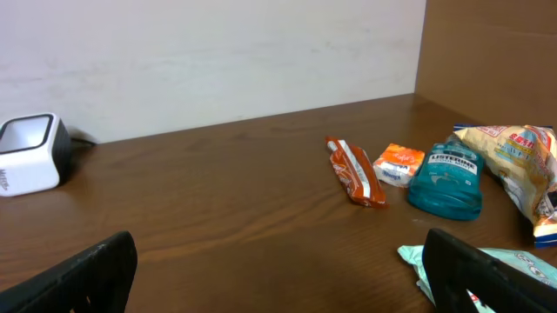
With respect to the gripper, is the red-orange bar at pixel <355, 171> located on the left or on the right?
right
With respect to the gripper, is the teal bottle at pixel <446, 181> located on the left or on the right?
right
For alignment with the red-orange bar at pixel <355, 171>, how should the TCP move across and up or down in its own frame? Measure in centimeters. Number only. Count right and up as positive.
11.0, -11.4
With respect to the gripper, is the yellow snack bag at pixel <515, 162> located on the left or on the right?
right
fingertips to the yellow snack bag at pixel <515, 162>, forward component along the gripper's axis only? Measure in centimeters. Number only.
25.1
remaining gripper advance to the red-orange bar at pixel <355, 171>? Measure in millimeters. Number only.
281
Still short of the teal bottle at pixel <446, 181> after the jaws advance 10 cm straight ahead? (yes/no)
yes
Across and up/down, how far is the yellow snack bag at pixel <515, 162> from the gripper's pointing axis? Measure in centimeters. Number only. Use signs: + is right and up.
30.4, -8.4
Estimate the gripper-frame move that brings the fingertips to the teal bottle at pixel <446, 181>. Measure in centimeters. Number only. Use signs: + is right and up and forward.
20.5, -9.8, 22.6
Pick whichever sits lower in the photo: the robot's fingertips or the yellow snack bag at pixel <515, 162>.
the robot's fingertips
